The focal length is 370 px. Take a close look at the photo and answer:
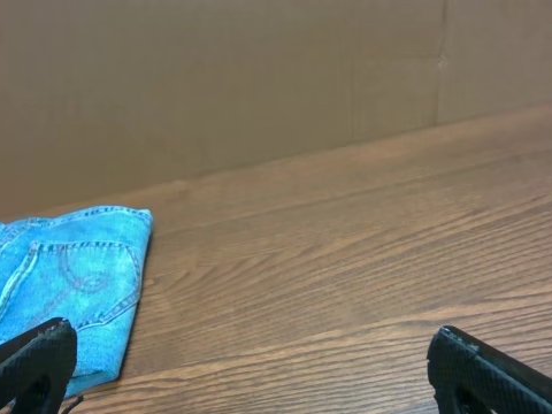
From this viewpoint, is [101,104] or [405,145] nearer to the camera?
[101,104]

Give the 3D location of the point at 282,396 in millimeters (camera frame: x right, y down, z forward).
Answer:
(4, 133, 263)

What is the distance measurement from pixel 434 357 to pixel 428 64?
0.60 metres

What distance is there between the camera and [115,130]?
0.55 meters

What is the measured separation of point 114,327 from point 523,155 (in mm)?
538

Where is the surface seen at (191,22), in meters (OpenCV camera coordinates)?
(-0.114, -0.249, 0.496)

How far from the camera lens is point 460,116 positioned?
0.65 m

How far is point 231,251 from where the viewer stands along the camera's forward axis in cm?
41.9

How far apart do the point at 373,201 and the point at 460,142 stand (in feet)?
0.71

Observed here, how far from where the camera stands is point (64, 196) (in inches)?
23.08

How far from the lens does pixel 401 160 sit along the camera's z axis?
21.81 inches

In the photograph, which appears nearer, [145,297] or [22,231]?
[145,297]

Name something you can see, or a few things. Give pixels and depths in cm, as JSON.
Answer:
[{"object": "brown cardboard wall", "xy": [232, 81], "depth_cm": 54.5}]

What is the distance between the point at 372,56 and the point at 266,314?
1.409 feet

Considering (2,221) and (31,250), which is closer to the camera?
(31,250)

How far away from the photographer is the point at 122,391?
0.920 ft

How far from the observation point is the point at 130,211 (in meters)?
0.44

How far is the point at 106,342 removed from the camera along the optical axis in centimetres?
28.9
